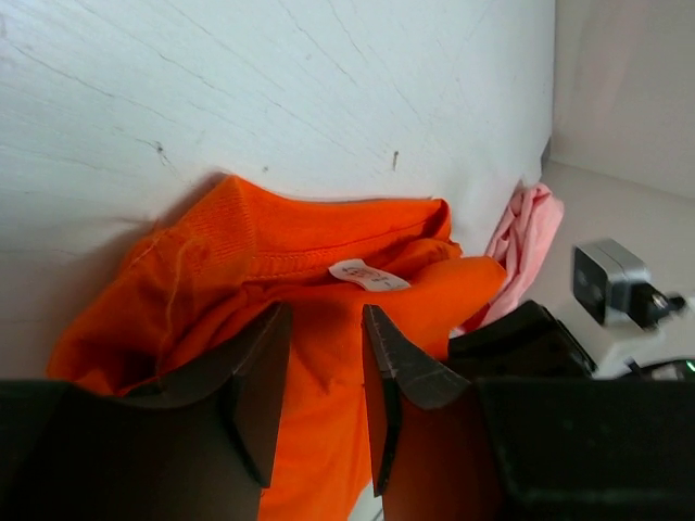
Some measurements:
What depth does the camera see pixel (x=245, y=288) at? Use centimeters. Approx. 14 cm
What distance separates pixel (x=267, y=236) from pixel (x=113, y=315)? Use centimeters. Approx. 5 cm
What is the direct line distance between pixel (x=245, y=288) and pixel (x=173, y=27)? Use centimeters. Approx. 8 cm
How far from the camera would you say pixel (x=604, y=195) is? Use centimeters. Approx. 71 cm
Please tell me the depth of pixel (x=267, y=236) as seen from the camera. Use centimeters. Approx. 14 cm
